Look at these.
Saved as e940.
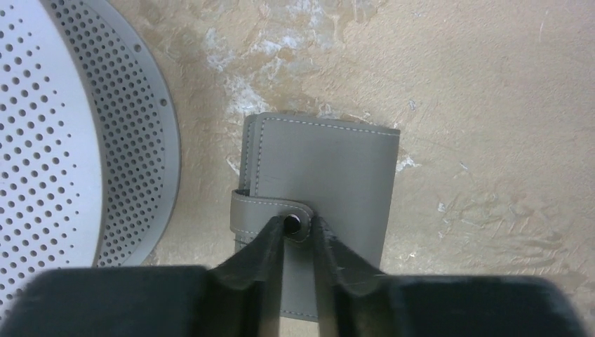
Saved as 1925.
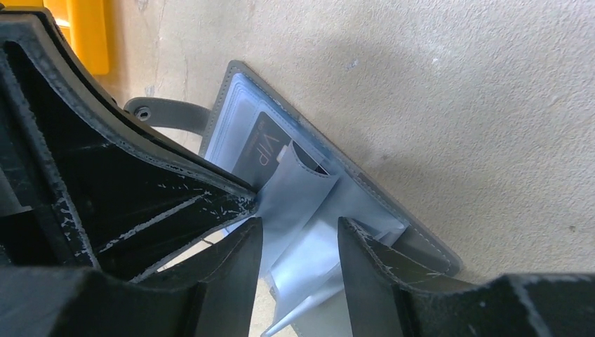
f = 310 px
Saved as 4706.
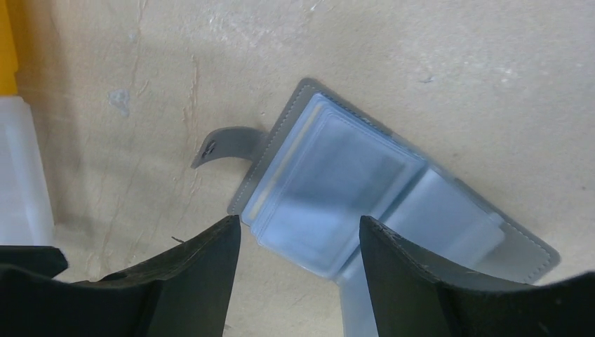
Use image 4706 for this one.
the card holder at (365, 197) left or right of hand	right
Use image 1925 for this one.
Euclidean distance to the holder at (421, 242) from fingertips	56 millimetres
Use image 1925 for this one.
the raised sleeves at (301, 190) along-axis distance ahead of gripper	14 millimetres
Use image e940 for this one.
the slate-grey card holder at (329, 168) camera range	152 millimetres
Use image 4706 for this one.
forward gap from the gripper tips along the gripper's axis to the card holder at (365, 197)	25 millimetres
